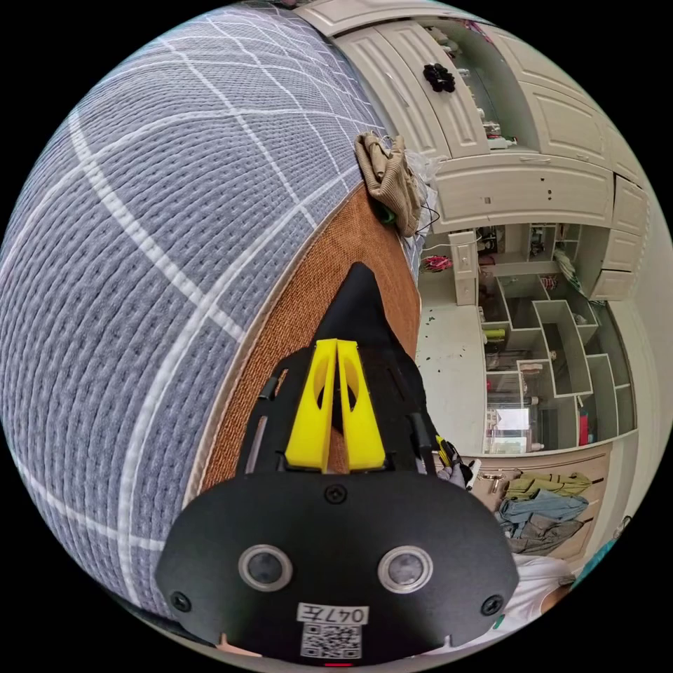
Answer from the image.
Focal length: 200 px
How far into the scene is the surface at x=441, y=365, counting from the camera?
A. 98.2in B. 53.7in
A.
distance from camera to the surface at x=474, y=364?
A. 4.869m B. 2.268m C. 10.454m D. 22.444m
B.
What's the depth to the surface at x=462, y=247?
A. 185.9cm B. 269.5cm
A.
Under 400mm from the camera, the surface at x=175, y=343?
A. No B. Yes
B.
